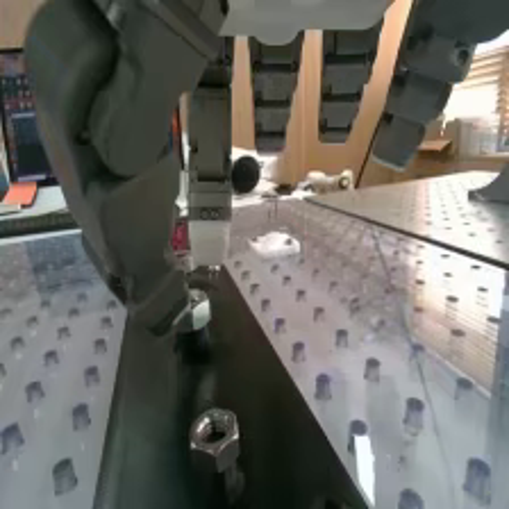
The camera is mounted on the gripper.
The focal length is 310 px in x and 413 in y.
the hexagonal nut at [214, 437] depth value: 0.086 metres
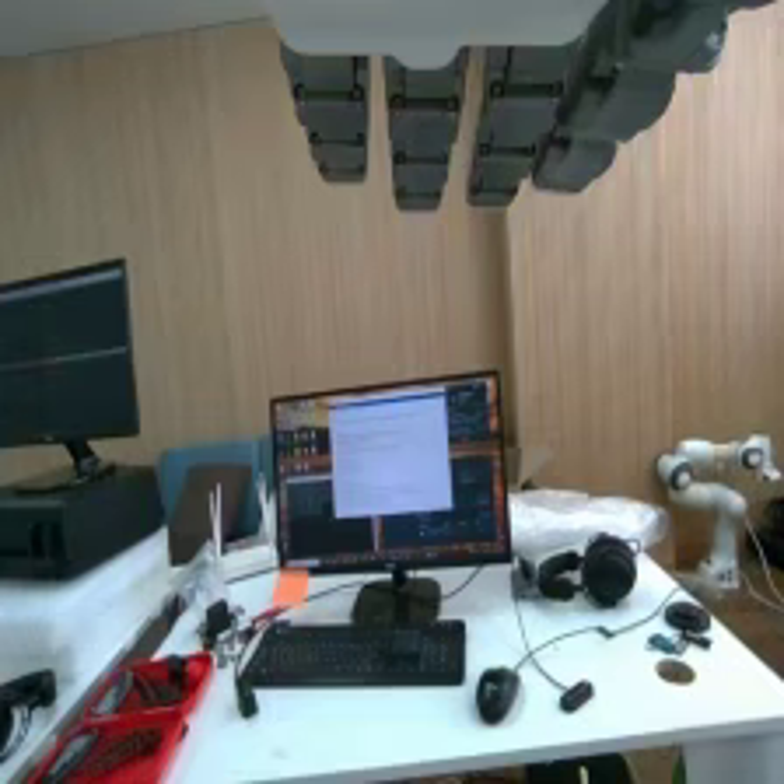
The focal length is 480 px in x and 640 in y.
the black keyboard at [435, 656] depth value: 0.919 metres
